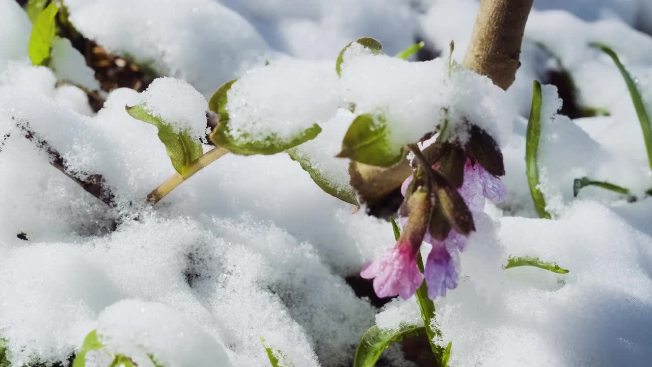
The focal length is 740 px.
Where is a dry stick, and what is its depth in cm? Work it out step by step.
Position in the image: (63, 167)
Opposite edges: (12, 118), (115, 205)
Span in the image = √((115 - 12)² + (205 - 118)²) = 135 px
True span ≈ 3.2 cm
Depth = focal length · true span / span in the image = 740 · 3.2 / 135 = 17.5 cm
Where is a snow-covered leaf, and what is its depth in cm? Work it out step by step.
Position in the image: (535, 151)
Opposite edges: (535, 80), (540, 216)
Span in the image = √((540 - 535)² + (216 - 80)²) = 136 px
True span ≈ 3.9 cm
Depth = focal length · true span / span in the image = 740 · 3.9 / 136 = 21.2 cm
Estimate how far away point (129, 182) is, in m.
0.181
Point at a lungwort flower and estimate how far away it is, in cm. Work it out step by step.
Position in the image: (440, 216)
Opposite edges: (393, 295), (488, 134)
Span in the image = √((488 - 393)² + (295 - 134)²) = 187 px
True span ≈ 3.6 cm
Depth = focal length · true span / span in the image = 740 · 3.6 / 187 = 14.2 cm
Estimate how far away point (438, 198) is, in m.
0.144
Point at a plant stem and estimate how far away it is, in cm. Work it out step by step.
Position in the image: (428, 314)
Opposite edges: (418, 253), (439, 365)
Span in the image = √((439 - 418)² + (365 - 253)²) = 114 px
True span ≈ 2.6 cm
Depth = focal length · true span / span in the image = 740 · 2.6 / 114 = 16.9 cm
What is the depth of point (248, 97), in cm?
15.5
